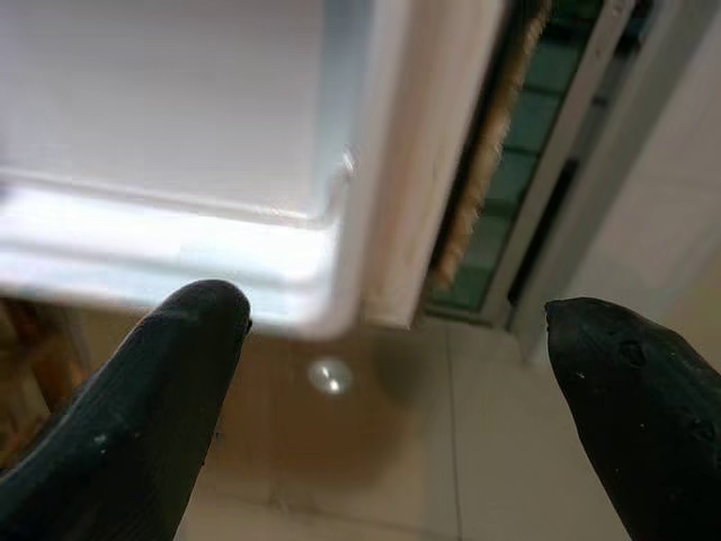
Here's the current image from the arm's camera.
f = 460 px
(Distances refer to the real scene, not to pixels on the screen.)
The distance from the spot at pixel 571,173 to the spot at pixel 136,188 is 0.97 metres.
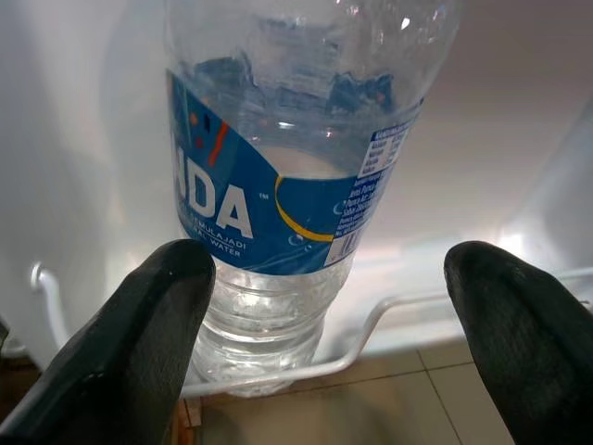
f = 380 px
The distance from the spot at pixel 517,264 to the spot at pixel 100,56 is 0.16 metres.
